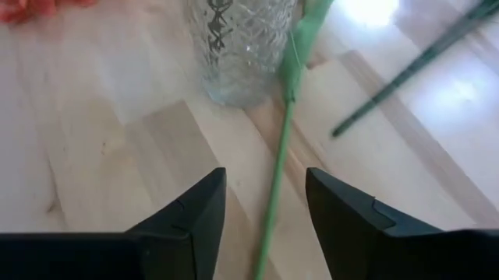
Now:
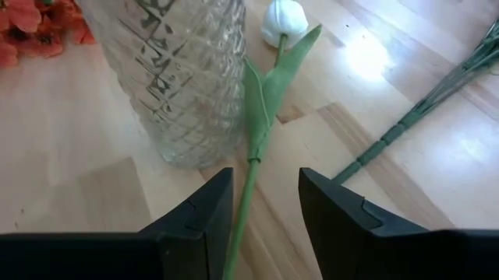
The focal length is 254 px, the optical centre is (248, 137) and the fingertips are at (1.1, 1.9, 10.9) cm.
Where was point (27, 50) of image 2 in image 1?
[63, 0]
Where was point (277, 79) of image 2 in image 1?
[306, 30]
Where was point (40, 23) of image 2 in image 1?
out of view
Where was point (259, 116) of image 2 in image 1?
[292, 62]
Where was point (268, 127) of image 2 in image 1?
[300, 72]
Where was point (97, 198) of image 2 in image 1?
[163, 134]
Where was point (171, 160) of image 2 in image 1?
[218, 100]
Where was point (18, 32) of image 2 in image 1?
out of view
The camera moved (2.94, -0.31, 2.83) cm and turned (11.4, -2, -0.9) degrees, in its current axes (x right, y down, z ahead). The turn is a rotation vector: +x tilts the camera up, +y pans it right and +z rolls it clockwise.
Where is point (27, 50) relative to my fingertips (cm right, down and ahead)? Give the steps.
Match in image 1: (63, 0)
Lens distortion: small
Without the rotation = (63, 0) rotated by (-11.4, 2, 0.9) degrees = (92, 59)
Disparity in x = 92 - 27 = 65 px
Pixels from centre = 92 - 248 = -156 px
Depth = (focal length * move right - pixels from centre * move ahead) / disparity = (254 * 2.94 - (-156) * 2.83) / 65 = (746.76 - (-441.48)) / 65 = 1188.24 / 65 = 18.3 cm
Right of the camera: about -16.2 cm
Down from the camera: about -6.3 cm
Offset = (right, down, depth) - fingertips = (-16.2, -6.3, 18.3) - (1.1, 1.9, 10.9) = (-17.3, -8.2, 7.4) cm
Would the fingertips close on that exact spot? no
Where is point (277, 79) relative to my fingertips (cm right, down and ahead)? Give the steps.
Match in image 1: (306, 30)
Lens distortion: small
Without the rotation = (306, 30) rotated by (-11.4, 2, 0.9) degrees = (313, 86)
Disparity in x = 313 - 277 = 36 px
Pixels from centre = 313 - 248 = 65 px
Depth = (focal length * move right - pixels from centre * move ahead) / disparity = (254 * 2.94 - 65 * 2.83) / 36 = (746.76 - 183.95) / 36 = 562.81 / 36 = 15.6 cm
Right of the camera = (x - centre x) * depth / focal length = (277 - 248) * 15.6 / 254 = 1.8 cm
Down from the camera = (y - centre y) * depth / focal length = (79 - 137) * 15.6 / 254 = -3.6 cm
Offset = (right, down, depth) - fingertips = (1.8, -3.6, 15.6) - (1.1, 1.9, 10.9) = (0.7, -5.5, 4.7) cm
Would the fingertips close on that exact spot? no
